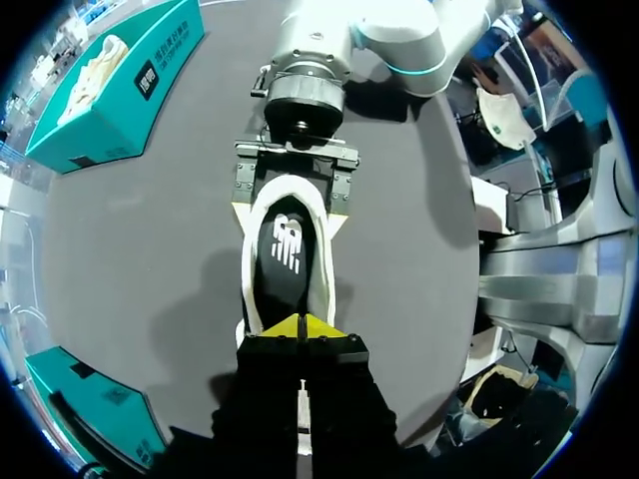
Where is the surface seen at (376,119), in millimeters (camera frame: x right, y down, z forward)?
(111, -206, 311)

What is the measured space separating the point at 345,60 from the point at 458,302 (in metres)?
0.410

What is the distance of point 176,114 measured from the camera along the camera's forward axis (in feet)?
0.824

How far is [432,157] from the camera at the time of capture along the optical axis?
32.4 centimetres

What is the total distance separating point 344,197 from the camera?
222 mm

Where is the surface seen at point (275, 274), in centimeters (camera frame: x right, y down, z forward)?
(-3.8, 3.7, 21.0)

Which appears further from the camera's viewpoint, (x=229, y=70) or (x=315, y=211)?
(x=229, y=70)

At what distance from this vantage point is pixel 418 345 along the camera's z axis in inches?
11.10

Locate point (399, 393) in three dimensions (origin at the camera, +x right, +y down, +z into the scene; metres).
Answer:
(0.151, 0.267, 0.268)

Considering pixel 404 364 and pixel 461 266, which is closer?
pixel 404 364

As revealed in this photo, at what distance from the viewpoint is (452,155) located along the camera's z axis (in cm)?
33.6

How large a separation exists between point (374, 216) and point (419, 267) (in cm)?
10.9

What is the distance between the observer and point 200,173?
252 mm

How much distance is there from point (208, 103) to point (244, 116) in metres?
0.076

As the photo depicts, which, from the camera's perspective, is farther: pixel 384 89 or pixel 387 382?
pixel 384 89

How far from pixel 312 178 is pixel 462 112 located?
2.226 metres

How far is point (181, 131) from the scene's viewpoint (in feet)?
0.823

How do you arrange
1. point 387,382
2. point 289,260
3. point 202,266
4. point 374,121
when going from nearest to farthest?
point 289,260 → point 202,266 → point 387,382 → point 374,121

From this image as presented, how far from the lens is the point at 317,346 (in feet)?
0.227

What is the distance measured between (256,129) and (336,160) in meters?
0.146

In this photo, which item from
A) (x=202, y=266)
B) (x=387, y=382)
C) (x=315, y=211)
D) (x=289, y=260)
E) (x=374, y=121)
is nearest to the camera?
(x=315, y=211)

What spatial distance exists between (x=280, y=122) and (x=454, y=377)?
523mm

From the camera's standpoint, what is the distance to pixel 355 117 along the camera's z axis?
11.94 inches
